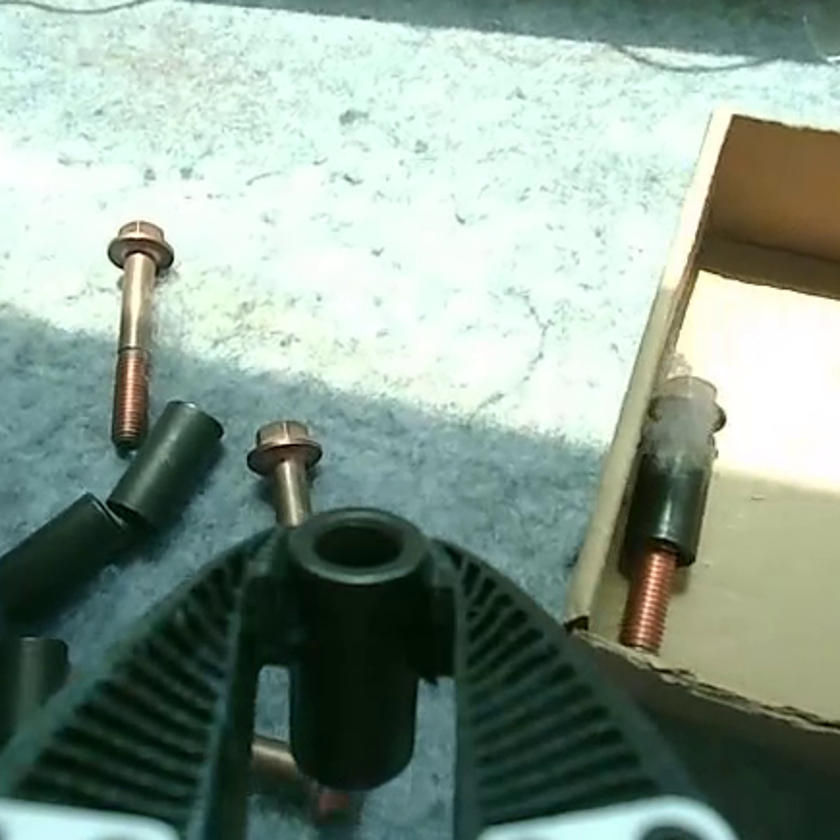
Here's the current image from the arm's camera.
[request] Should someone behind the camera, looking the same way, grab the cardboard box at [829, 290] with their right or left hand if they want to reach across their body?
a) right
b) left
[reply] b
[request] Does dragging the cardboard box at [829, 290] rightward take it away from the middle of the image?
a) no
b) yes
[reply] b
